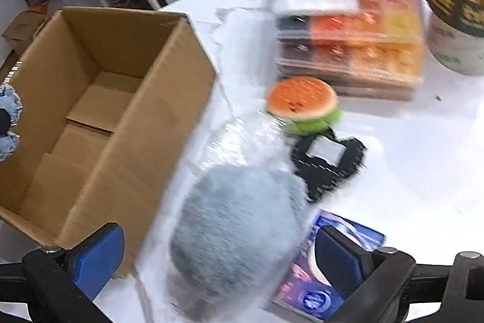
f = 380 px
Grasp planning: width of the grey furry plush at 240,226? 0.077 meters.
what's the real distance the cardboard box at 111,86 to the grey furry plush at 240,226 0.252 meters.
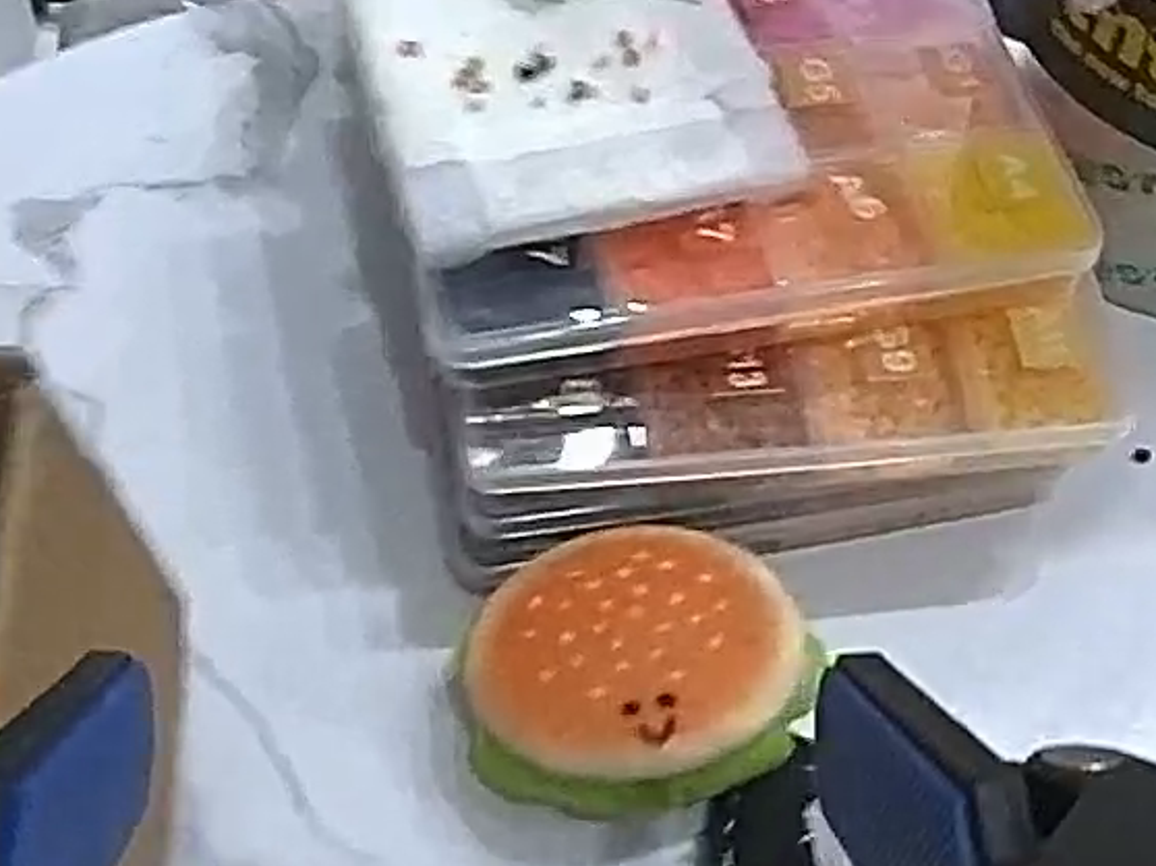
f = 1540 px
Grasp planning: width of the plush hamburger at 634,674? 0.063 meters.
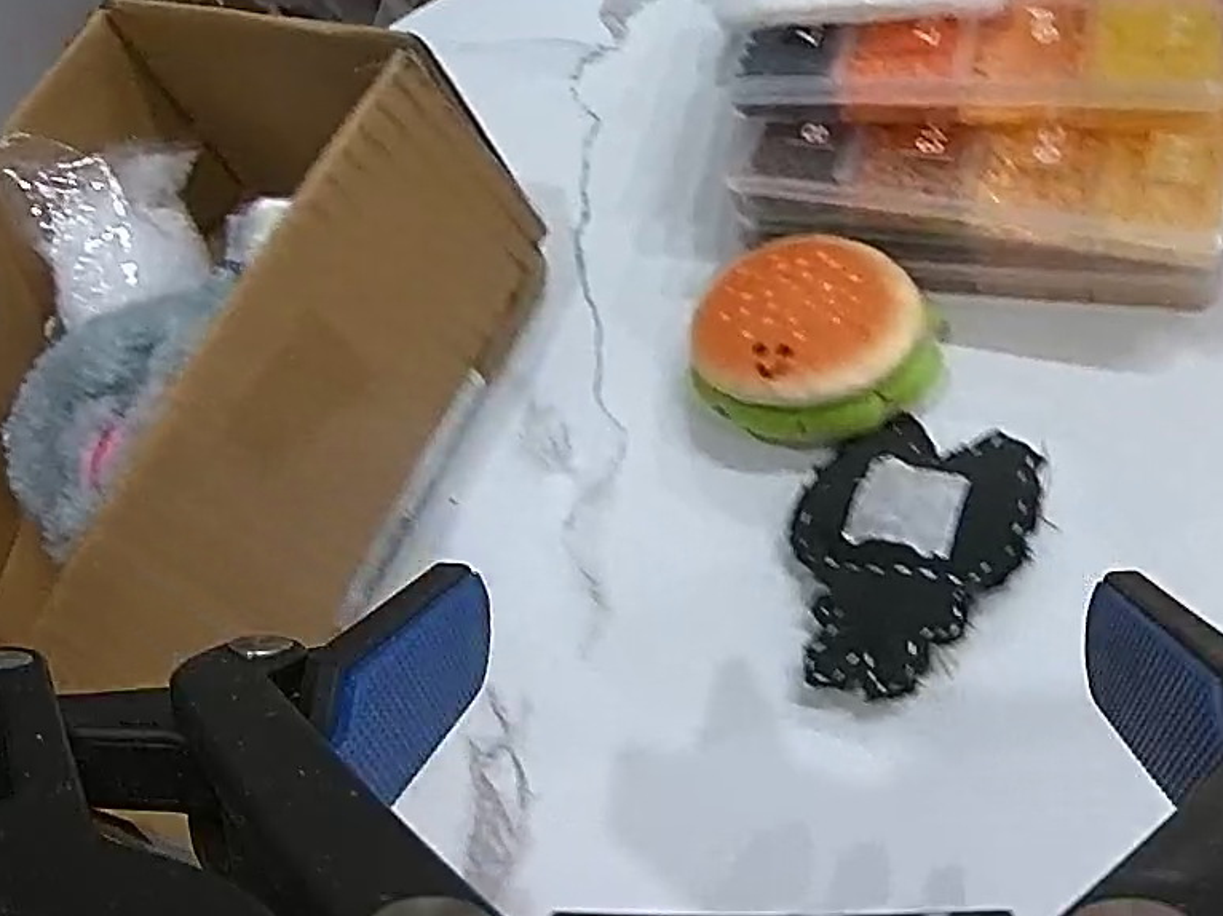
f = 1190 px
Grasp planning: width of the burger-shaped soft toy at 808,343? 0.059 meters.
